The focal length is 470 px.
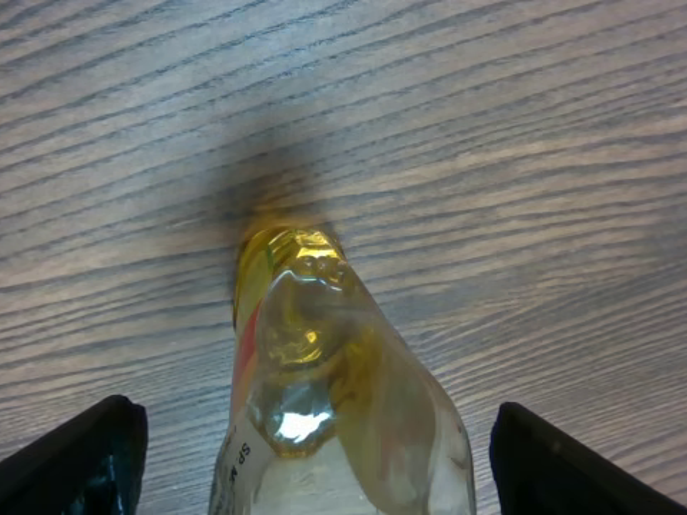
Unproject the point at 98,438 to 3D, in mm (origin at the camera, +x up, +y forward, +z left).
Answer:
(-31, 77, 42)

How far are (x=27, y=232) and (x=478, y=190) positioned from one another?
180mm

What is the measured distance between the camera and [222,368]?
0.650 ft

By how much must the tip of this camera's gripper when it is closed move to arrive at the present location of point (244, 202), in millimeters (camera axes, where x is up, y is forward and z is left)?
(56, 87, 33)

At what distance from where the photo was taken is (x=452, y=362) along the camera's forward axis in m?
0.22

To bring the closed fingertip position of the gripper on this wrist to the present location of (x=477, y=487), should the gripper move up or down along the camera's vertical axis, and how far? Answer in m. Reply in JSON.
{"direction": "down", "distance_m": 0.082}

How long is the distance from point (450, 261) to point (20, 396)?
0.19 metres

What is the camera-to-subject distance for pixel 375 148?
0.609 feet

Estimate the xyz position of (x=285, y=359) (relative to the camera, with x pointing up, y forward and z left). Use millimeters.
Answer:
(-20, 90, 11)

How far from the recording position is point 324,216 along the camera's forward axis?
0.19 metres

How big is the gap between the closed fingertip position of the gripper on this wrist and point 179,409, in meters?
0.13

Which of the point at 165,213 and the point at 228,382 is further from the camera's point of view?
the point at 228,382

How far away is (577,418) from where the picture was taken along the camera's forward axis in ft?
0.78

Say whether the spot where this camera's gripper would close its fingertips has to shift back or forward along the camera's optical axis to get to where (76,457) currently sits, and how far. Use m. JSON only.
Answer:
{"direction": "back", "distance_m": 0.025}

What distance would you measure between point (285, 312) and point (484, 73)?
136mm

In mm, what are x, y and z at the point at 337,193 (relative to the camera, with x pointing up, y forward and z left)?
(26, 188, 3)

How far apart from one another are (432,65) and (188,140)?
0.10m

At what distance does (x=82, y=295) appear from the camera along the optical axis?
0.590ft

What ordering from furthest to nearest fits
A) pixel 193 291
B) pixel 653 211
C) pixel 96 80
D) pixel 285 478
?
pixel 653 211, pixel 193 291, pixel 96 80, pixel 285 478

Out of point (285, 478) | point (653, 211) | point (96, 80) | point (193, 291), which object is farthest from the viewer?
point (653, 211)

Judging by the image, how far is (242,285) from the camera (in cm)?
17.3

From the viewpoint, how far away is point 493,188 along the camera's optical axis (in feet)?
0.65

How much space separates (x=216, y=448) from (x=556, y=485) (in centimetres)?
16.9

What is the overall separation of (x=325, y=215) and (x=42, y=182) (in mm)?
109

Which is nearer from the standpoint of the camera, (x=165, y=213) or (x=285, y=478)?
(x=285, y=478)

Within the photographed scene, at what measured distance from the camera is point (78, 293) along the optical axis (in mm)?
179

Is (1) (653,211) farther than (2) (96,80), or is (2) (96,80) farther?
(1) (653,211)
